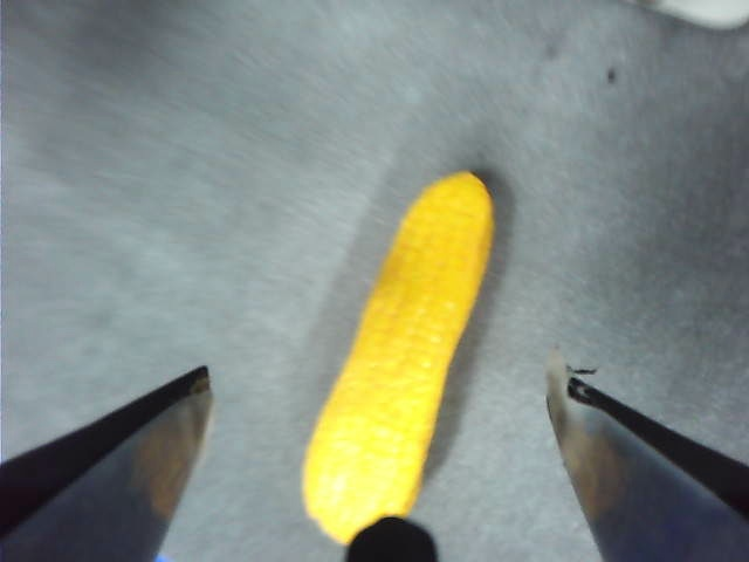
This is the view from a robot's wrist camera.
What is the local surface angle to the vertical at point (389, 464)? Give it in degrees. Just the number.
75
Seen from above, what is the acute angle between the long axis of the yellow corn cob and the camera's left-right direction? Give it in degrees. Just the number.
73
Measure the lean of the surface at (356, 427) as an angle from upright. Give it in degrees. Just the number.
73
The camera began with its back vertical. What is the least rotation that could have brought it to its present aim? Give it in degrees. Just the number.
82
